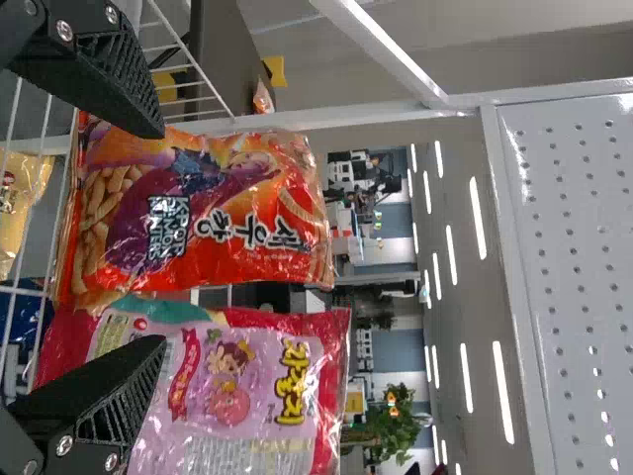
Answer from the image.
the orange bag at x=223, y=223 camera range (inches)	12.5
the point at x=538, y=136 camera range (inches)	13.7
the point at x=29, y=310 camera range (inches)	12.0
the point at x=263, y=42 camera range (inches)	69.3
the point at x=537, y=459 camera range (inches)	11.0
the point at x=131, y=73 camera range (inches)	5.2
